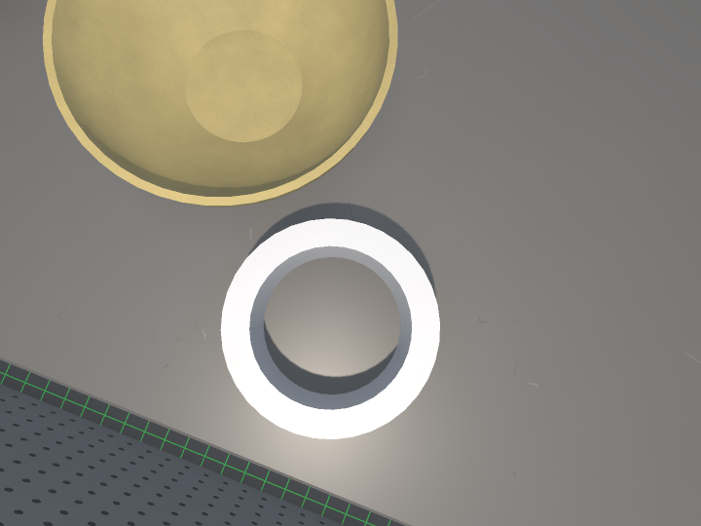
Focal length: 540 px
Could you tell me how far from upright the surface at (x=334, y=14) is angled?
~44°.
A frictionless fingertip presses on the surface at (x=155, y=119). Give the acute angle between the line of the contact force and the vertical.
~40°.
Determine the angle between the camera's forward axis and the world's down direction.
~6°.
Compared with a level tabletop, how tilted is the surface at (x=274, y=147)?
~37°.
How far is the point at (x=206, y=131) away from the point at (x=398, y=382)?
~17.6cm.
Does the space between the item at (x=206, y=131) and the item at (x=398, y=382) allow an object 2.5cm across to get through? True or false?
False.
